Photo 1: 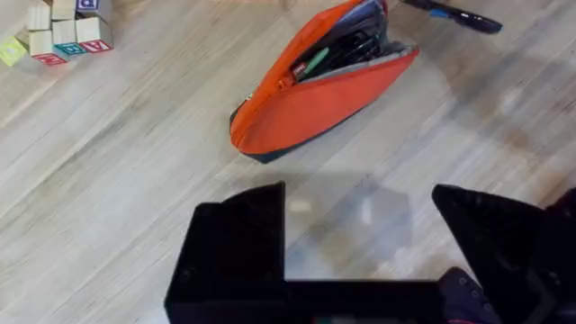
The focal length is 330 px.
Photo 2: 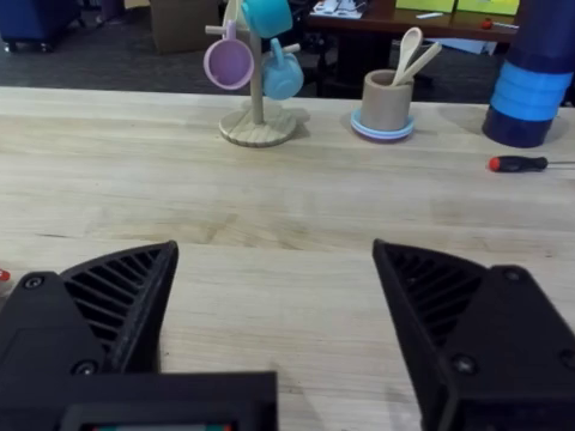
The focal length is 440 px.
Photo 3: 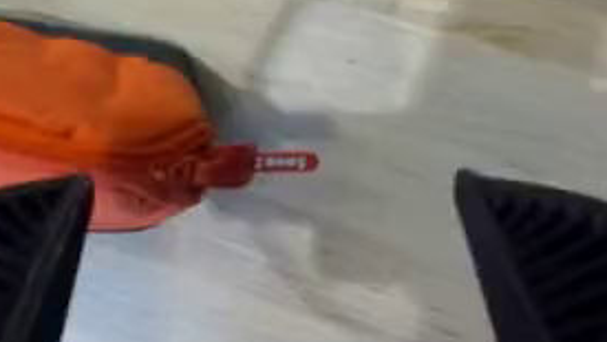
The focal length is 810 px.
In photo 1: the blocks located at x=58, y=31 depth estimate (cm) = 40.9
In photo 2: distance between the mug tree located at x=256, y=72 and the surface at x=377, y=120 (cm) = 15.7
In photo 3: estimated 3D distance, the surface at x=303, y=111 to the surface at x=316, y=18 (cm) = 4.0
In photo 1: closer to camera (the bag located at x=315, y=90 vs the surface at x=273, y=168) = bag located at x=315, y=90
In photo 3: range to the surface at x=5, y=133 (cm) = 27.3
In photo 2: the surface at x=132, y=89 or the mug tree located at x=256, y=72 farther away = surface at x=132, y=89
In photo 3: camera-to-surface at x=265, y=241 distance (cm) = 35.9
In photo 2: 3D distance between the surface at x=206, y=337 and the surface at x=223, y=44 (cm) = 31.5
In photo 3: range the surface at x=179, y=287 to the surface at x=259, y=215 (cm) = 5.1
